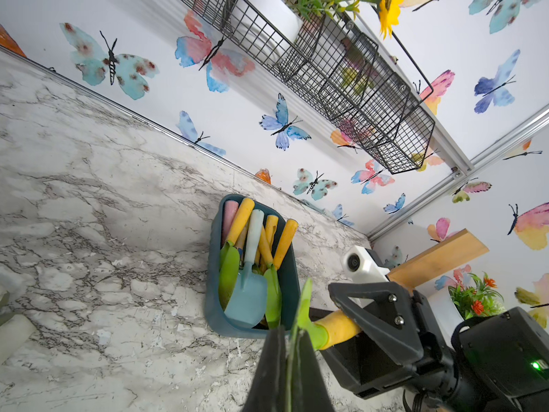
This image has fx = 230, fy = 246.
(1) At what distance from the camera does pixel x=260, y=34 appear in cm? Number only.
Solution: 43.7
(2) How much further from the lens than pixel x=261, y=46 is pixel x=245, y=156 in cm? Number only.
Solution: 18.1
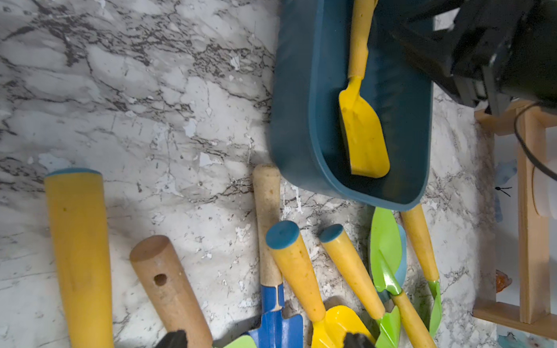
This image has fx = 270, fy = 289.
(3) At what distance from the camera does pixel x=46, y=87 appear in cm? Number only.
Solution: 14.3
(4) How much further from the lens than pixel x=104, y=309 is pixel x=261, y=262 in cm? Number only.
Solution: 7.9
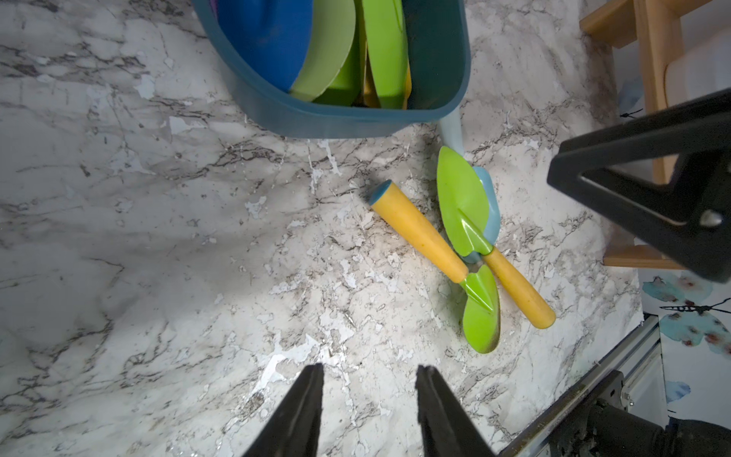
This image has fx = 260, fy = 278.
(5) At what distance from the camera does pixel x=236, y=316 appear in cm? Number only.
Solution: 16.4
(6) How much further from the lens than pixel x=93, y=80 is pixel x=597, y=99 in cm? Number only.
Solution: 29.7
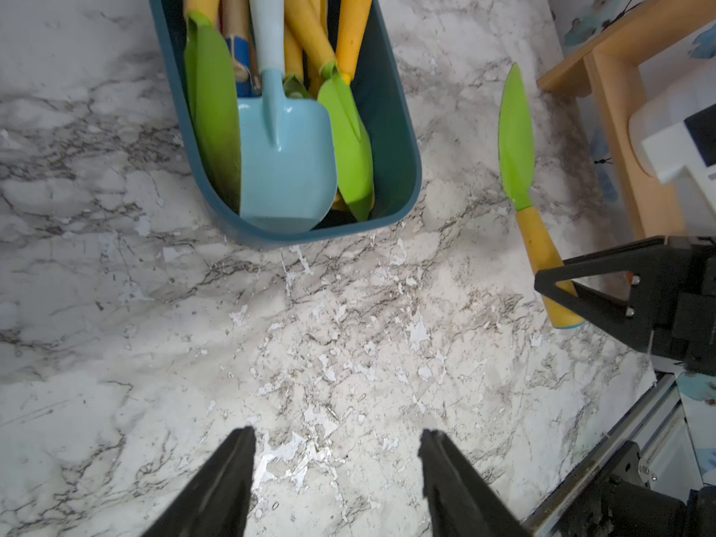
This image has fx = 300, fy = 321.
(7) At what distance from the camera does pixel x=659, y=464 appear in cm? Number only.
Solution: 50.0
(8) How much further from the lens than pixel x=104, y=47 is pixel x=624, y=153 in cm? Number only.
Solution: 24.1
